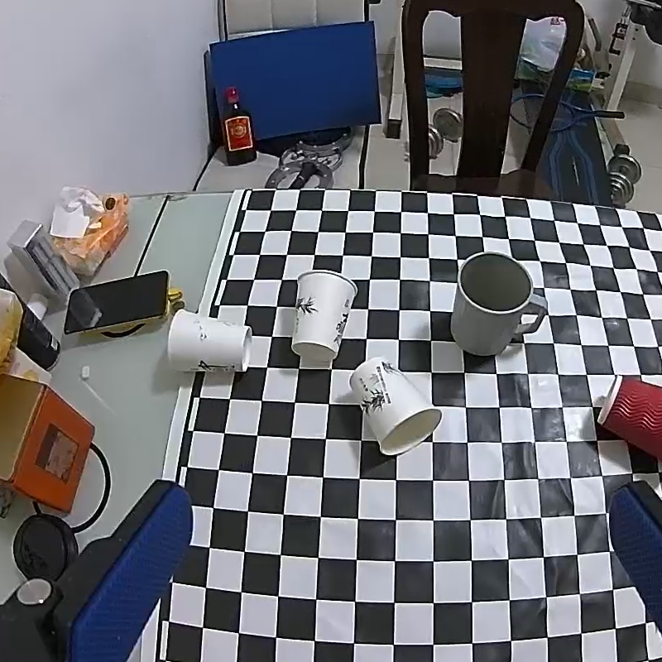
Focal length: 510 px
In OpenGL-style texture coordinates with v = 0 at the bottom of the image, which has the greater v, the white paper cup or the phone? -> The phone.
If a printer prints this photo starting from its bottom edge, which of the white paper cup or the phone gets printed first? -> The white paper cup.
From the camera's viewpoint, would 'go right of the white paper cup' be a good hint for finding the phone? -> No.
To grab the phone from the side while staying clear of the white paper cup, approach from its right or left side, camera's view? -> Left.
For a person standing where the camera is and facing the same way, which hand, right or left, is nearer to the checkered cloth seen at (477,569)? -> Right.
